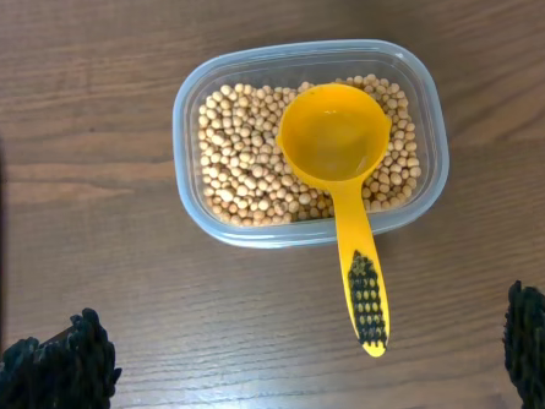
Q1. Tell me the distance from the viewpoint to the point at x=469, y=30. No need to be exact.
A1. Looks like 32 centimeters.

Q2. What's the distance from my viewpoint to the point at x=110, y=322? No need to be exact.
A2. Depth: 29 centimeters.

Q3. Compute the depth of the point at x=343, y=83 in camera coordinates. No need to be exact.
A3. About 24 centimeters from the camera.

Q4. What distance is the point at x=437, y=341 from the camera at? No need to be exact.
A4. Estimated at 28 centimeters.

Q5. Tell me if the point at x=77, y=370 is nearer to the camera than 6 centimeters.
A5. no

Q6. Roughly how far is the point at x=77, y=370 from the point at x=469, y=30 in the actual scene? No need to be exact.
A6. It comes to 36 centimeters.

